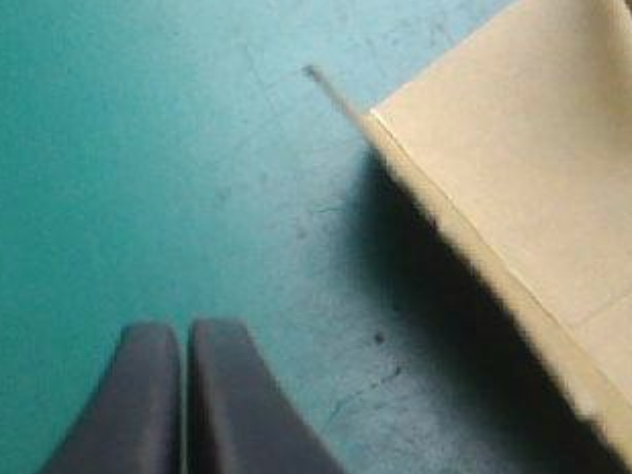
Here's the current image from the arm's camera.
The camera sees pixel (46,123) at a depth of 39.4 cm.
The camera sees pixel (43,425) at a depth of 35.9 cm.
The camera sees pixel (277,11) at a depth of 40.4 cm.
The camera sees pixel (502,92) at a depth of 37.9 cm.
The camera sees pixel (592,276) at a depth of 35.8 cm.
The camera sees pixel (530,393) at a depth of 35.7 cm.
